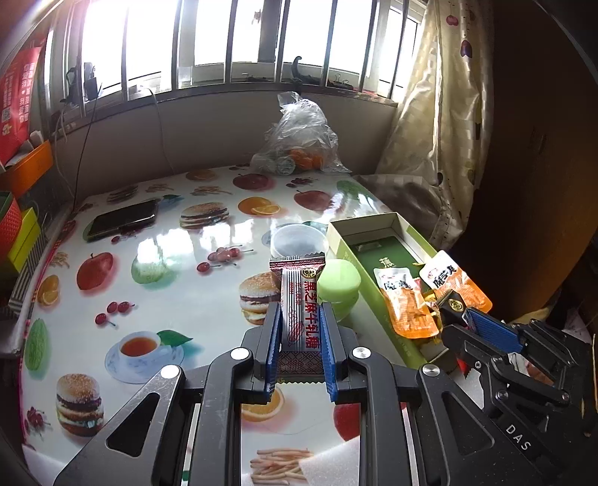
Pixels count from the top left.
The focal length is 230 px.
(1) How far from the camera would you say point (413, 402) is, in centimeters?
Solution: around 6.2 centimeters
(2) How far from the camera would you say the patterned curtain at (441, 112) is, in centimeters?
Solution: around 50.3 centimeters
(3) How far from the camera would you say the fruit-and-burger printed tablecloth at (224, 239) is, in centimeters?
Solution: around 35.3 centimeters
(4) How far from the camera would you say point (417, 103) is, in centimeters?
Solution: around 59.1 centimeters
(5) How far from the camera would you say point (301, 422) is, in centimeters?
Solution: around 17.8 centimeters
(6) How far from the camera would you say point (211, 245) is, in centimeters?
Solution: around 34.0 centimeters
